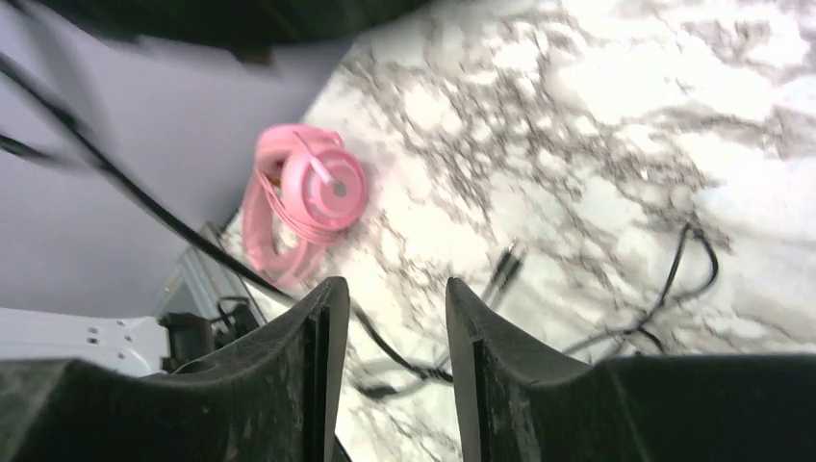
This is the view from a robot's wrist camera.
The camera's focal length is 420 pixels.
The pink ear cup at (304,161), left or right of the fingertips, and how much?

Left 11.0cm

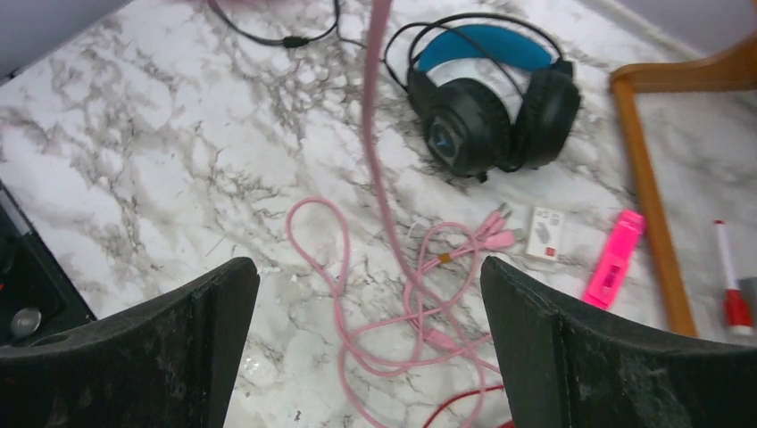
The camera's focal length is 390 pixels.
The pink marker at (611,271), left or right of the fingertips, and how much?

Right 23.7cm

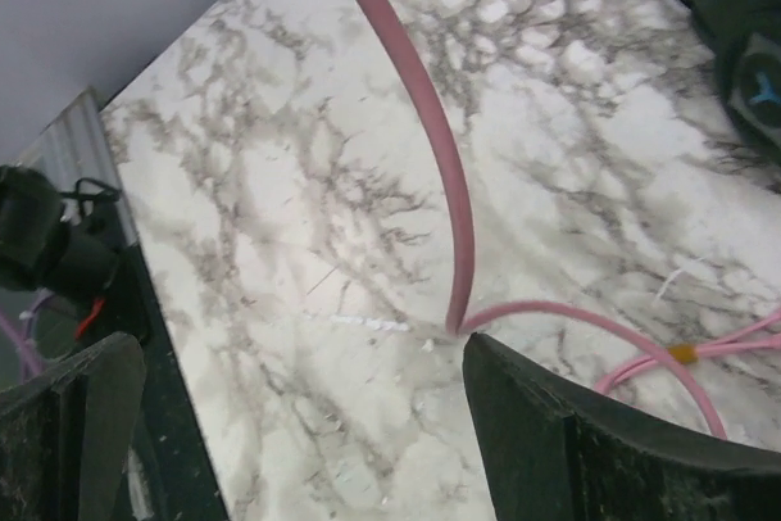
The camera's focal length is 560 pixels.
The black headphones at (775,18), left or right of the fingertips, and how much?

Right 19.9cm

